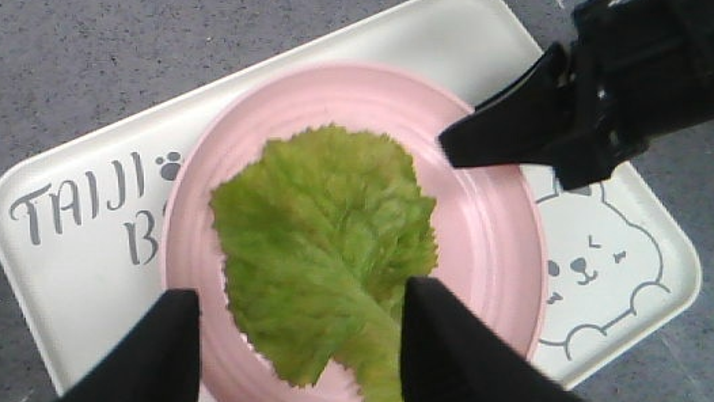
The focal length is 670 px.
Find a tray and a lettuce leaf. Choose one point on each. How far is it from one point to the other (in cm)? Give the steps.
Tray: pixel (73, 215), depth ≈ 39.4 cm
Lettuce leaf: pixel (323, 222), depth ≈ 32.6 cm
Offset across the image ≈ 14.3 cm
Depth offset = 39.4 − 32.6 = 6.8 cm
Total distance = √(offset across the image² + depth offset²) = √(14.3² + 6.8²) = 15.8 cm
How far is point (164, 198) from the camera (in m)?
0.406
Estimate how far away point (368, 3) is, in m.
0.494
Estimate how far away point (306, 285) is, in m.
0.307
